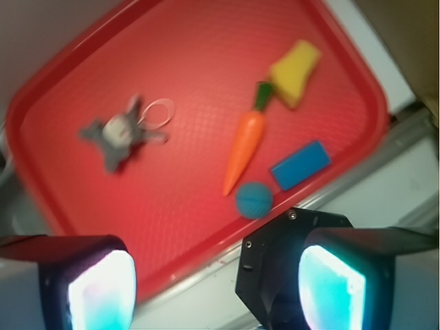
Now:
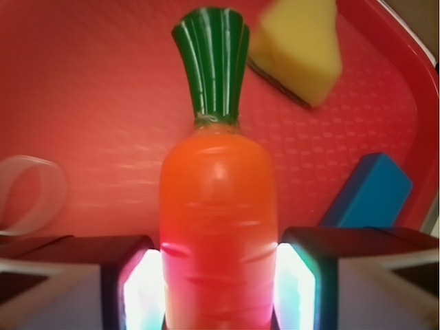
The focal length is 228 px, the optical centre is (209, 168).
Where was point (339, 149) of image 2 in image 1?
[302, 132]
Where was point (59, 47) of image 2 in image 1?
[189, 49]
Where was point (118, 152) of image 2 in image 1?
[201, 103]
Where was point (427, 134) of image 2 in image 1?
[362, 142]
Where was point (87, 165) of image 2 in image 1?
[188, 105]
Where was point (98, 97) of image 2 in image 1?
[200, 78]
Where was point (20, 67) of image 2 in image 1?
[170, 54]
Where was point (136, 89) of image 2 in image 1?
[216, 78]
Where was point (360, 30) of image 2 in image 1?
[347, 72]
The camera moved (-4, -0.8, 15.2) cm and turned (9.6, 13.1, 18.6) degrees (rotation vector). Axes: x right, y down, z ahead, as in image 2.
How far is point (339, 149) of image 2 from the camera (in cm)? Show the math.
Same point in image 1: (302, 132)
Lens distortion: small
Corrected for the turn = (302, 132) rotated by (-9.6, -13.1, -18.6) degrees = (236, 153)
Disparity in x = 236 - 339 = -103 px
Pixels from centre = 236 - 209 = 27 px
Depth = (focal length × move right - pixels from centre × move ahead) / disparity = (228 × (-4) - 27 × 15.2) / (-103) = (-912 - 410.4) / (-103) = -1322.4 / (-103) = 12.8 cm
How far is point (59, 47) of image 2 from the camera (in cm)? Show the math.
Same point in image 1: (189, 49)
Lens distortion: too large to triangulate
Estimated depth ≈ 11.1 cm
